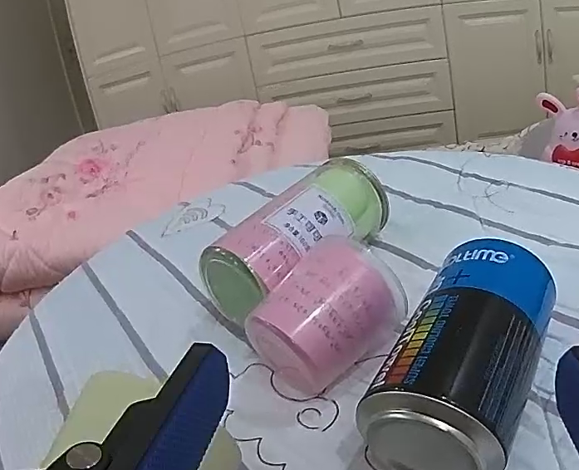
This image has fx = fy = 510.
- point 25,162 minus point 116,443 depth: 2.93 m.
- camera range to point 276,110: 1.63 m.
- point 12,168 depth from viewpoint: 2.89 m.
- point 113,227 depth (from camera): 0.98 m.
- point 301,56 z distance from camera: 2.00 m.
- point 410,36 observed depth: 1.89 m.
- point 301,56–point 12,168 distance: 2.04 m.
